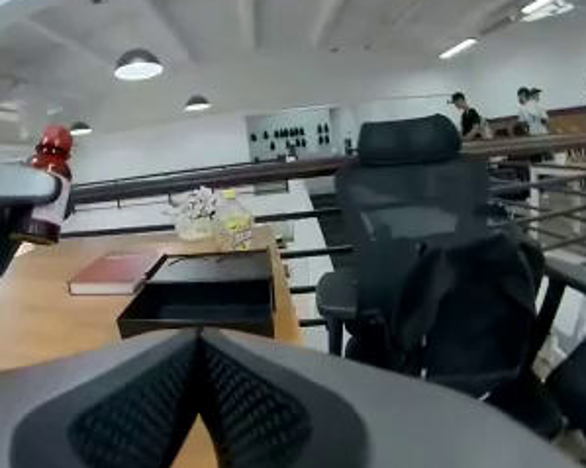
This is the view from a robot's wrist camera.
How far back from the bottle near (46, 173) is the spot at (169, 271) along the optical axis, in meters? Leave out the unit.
0.40

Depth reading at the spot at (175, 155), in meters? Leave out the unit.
6.16

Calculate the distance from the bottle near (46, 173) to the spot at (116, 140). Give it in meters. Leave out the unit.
7.10

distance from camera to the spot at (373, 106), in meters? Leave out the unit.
6.20

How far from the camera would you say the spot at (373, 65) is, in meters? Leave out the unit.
5.99

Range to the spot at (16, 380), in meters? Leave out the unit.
0.05

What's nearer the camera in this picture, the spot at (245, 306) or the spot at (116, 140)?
spot at (245, 306)

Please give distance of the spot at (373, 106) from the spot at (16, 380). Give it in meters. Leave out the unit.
6.99

